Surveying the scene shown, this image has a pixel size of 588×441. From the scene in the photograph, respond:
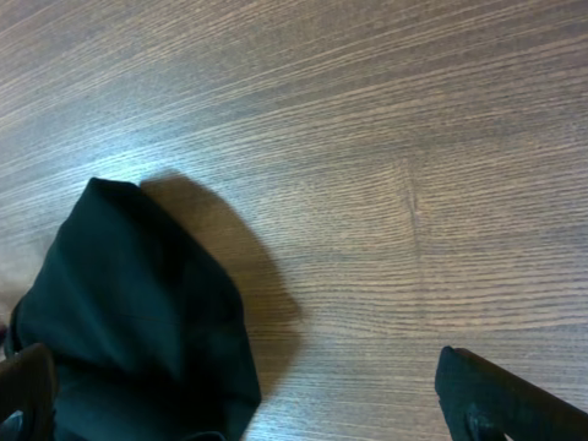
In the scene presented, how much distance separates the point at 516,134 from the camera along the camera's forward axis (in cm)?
21.4

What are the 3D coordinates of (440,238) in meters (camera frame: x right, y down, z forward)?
(0.081, 0.010, 0.230)

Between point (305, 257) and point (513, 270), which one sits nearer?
point (513, 270)

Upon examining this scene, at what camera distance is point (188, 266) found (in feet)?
0.865

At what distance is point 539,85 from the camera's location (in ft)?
0.683

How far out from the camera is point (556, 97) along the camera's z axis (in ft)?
0.678

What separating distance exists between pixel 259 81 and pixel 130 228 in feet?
0.414

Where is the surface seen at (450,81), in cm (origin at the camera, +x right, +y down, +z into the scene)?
(8.3, -7.4, 22.0)

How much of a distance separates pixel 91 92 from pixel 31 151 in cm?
8.6

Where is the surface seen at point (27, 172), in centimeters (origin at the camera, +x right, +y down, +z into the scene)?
(-23.7, -4.3, 33.0)

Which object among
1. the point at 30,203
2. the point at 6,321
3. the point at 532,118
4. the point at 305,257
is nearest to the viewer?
the point at 532,118

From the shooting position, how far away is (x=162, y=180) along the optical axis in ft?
0.934

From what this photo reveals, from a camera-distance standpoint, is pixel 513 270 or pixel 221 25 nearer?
pixel 513 270

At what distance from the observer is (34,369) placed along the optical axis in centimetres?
8.0

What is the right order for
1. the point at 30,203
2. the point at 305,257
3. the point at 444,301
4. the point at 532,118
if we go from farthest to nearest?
the point at 30,203 → the point at 305,257 → the point at 444,301 → the point at 532,118

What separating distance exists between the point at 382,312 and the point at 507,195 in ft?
0.308

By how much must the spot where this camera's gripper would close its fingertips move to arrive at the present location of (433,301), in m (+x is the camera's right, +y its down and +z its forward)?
(0.088, 0.012, 0.140)

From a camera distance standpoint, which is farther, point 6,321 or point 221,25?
point 6,321

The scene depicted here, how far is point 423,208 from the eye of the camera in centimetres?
23.1

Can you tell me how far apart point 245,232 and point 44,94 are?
0.216 metres

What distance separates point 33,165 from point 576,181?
0.387 m

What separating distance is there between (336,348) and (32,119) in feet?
1.022

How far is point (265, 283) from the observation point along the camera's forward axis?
26.7 centimetres

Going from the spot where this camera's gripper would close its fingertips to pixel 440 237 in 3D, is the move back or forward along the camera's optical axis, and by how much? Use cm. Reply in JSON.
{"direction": "forward", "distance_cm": 13.6}

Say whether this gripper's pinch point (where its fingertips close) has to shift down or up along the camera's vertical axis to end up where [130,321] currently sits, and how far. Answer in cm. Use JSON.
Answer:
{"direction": "down", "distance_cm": 2.9}

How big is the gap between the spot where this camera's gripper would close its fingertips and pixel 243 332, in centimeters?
18.4

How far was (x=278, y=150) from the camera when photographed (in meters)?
0.255
